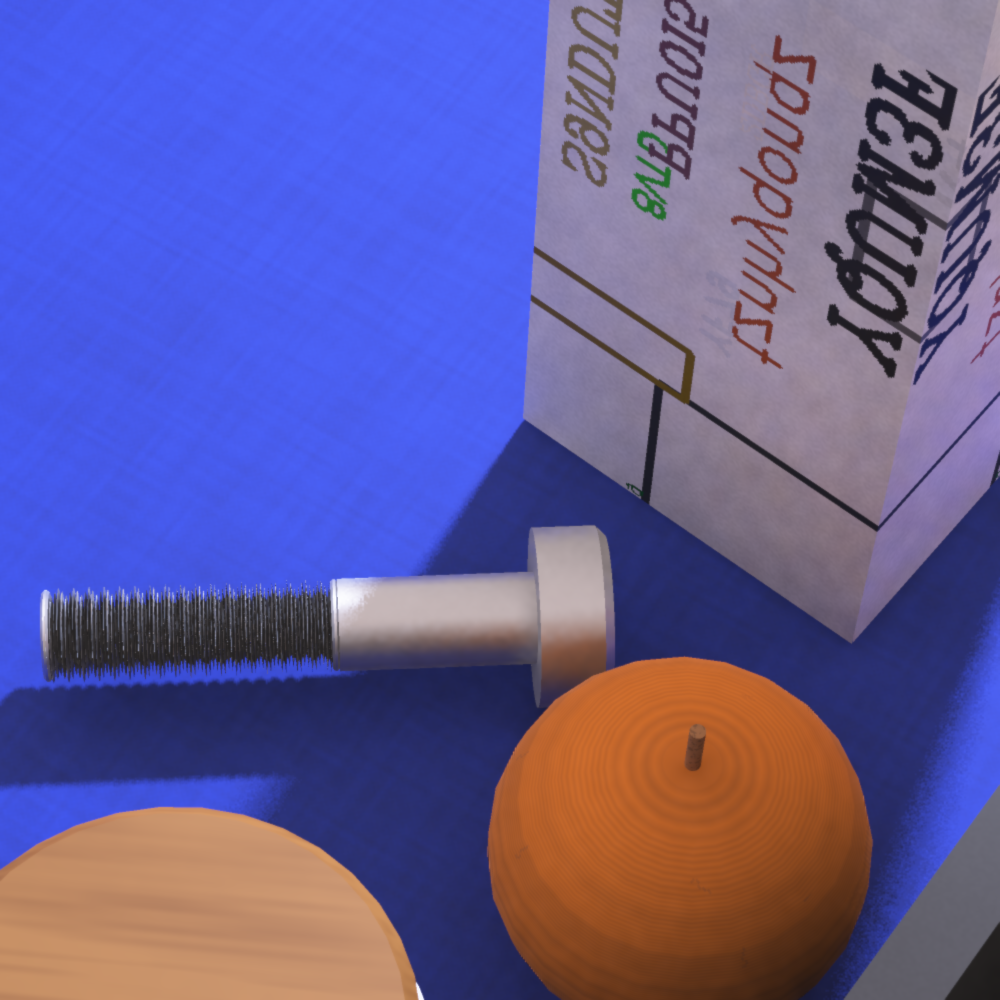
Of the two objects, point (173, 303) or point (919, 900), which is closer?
point (919, 900)

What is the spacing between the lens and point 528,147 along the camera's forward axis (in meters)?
0.660

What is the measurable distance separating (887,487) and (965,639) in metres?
0.054

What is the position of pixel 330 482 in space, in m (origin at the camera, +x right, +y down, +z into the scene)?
(-0.030, -0.003, 0.617)

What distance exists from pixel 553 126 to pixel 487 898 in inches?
5.02

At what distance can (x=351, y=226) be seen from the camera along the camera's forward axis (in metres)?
0.648

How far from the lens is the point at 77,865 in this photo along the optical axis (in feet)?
1.529

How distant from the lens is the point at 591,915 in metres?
0.524

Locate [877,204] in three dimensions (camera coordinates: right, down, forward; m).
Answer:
(0.055, -0.043, 0.509)

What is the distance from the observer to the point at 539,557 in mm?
575

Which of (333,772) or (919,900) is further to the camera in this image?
(333,772)

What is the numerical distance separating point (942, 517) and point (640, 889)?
0.114 metres

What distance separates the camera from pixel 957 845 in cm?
44.8

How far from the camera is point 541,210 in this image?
57.2 centimetres

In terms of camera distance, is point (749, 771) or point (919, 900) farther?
point (749, 771)

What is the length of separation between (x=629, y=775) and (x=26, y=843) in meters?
0.112

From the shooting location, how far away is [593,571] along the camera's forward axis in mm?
573

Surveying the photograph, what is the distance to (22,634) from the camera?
1.964 ft

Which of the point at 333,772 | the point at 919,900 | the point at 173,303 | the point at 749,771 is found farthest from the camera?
the point at 173,303

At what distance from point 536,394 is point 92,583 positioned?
0.279ft

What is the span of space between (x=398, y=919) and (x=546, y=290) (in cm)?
10.9

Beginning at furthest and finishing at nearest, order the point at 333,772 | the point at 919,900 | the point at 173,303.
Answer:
the point at 173,303 > the point at 333,772 > the point at 919,900

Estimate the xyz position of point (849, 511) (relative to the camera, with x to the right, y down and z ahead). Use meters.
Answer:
(0.058, 0.002, 0.572)
